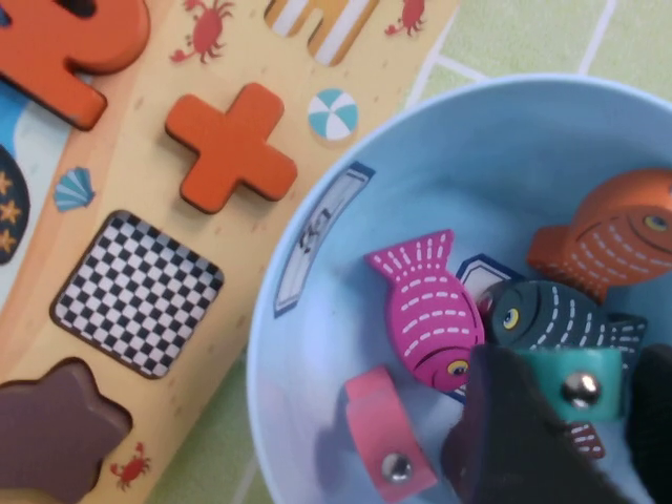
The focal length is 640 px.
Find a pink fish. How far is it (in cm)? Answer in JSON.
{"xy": [425, 309], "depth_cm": 15.4}
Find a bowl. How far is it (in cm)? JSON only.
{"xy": [315, 347], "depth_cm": 16.1}
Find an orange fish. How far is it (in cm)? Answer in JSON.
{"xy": [620, 235], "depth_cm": 14.0}
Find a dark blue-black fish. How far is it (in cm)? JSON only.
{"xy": [551, 316], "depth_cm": 15.2}
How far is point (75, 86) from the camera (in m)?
0.162
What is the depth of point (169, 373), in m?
0.167
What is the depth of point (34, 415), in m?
0.163
